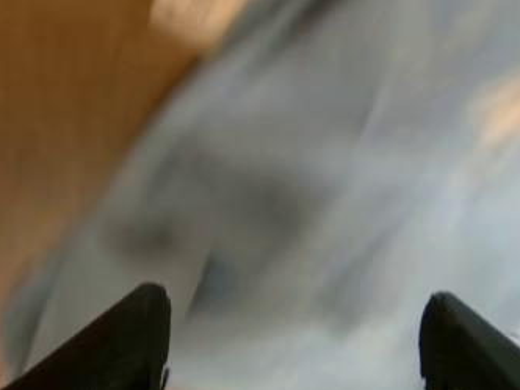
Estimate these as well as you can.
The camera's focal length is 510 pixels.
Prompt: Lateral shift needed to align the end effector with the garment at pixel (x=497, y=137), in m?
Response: Best guess: 0.064 m to the right.

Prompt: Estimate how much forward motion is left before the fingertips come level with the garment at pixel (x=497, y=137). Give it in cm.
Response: Around 7.3 cm forward.

